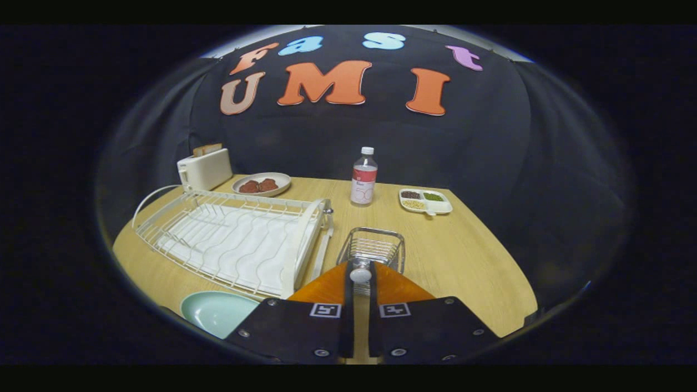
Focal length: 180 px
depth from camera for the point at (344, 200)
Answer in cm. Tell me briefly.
I'd estimate 50.5cm.
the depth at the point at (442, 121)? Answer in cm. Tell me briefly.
It's roughly 59.0cm from the lens.
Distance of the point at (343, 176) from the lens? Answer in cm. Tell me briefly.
70.0cm from the camera.
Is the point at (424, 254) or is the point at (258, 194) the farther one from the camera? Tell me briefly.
The point at (258, 194) is the more distant one.
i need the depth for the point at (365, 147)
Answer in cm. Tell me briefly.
Estimated at 41.2cm.
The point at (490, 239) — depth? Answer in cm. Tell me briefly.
The depth is 36.3cm.
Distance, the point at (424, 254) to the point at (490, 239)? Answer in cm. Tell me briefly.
23.5cm
